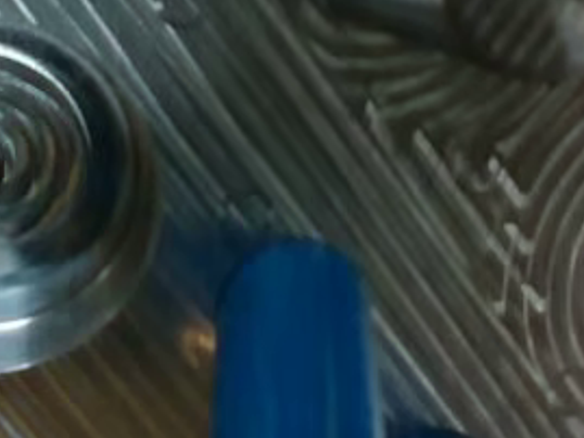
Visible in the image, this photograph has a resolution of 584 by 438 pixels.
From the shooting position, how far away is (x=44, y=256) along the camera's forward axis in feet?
0.498

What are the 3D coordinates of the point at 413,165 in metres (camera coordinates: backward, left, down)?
(-0.156, -0.014, -0.006)

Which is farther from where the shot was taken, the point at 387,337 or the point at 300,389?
the point at 387,337

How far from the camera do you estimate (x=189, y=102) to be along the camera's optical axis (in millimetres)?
149

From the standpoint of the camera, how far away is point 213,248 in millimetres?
153

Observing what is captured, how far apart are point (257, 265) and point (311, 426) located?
0.032 metres

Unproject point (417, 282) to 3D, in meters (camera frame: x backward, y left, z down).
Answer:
(-0.160, -0.015, 0.008)

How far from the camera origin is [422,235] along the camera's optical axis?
0.159m

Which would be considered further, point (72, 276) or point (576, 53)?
point (72, 276)

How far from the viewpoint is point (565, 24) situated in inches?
4.36

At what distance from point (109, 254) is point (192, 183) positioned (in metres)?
0.013

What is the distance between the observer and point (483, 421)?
166 mm

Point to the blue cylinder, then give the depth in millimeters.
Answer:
[274,380], 125 millimeters

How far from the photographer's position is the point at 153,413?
157mm

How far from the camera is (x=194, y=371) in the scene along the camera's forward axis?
15.6 cm

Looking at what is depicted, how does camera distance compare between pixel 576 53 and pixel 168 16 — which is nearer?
pixel 576 53
